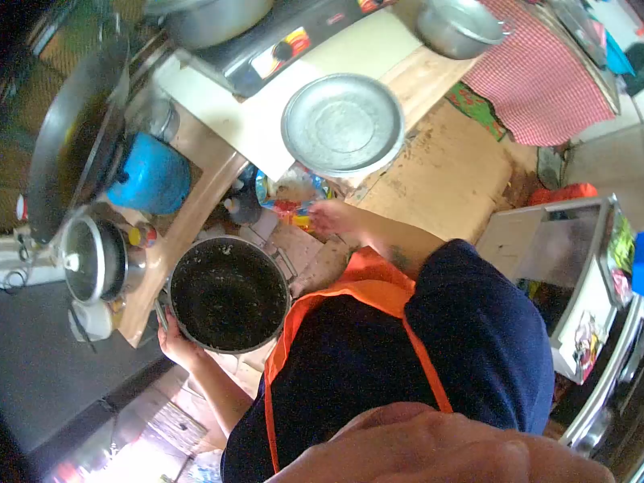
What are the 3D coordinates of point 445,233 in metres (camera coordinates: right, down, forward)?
(0.663, -0.044, 1.221)

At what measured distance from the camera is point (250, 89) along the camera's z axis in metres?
0.504

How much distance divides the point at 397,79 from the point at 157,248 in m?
0.866

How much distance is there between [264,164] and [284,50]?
0.994 ft

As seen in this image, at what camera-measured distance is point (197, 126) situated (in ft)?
2.218

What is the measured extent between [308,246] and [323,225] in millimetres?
600

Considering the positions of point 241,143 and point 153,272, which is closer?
point 241,143

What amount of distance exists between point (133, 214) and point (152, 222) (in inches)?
3.49

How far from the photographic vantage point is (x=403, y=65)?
536 mm

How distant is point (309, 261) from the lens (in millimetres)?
1136

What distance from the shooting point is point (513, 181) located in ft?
3.670

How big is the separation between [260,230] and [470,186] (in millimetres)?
1109

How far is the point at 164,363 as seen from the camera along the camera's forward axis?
2.032 feet

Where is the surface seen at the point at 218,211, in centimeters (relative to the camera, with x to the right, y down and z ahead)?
(-41.6, -11.9, 93.6)

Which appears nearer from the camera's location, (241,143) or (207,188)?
(241,143)

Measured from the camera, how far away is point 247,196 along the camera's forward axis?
1.054 m

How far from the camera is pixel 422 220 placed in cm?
120.9

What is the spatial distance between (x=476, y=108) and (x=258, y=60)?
4.378ft

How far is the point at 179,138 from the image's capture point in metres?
0.663

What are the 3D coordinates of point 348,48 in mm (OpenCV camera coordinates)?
(60, -543, 540)
